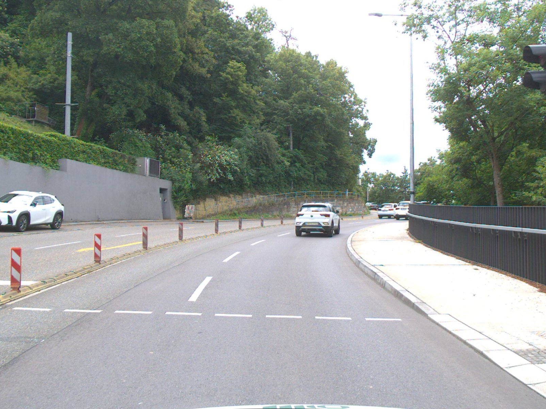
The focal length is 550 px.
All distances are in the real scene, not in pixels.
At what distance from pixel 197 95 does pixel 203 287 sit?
148 feet

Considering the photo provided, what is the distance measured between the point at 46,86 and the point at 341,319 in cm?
4193

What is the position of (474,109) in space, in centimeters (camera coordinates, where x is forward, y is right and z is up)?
(2322, 853, 382)

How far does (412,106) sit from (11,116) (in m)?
29.6

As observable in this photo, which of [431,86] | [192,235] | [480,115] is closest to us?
[480,115]

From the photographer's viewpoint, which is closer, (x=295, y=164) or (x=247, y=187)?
(x=247, y=187)

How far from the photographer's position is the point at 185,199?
4174 cm

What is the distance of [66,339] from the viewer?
20.2ft

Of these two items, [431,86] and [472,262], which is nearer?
[472,262]

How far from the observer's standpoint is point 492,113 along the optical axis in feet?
67.1

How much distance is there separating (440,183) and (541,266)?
20.2m

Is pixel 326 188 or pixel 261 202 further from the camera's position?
pixel 326 188

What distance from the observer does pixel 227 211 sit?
1823 inches

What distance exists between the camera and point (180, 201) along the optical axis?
41.5 m

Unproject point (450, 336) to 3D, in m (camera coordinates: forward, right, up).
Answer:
(6.68, 2.16, -1.53)

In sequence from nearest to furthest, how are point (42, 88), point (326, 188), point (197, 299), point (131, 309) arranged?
point (131, 309), point (197, 299), point (42, 88), point (326, 188)

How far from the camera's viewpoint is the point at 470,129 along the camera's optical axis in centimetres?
2458

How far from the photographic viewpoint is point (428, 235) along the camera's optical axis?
1860cm

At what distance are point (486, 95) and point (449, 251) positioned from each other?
5.87 metres

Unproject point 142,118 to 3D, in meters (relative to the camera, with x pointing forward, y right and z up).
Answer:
(41.28, -9.76, 6.13)

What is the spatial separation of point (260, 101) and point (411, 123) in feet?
115

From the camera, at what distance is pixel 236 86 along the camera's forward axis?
5581 cm

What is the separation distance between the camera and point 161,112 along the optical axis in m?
47.4
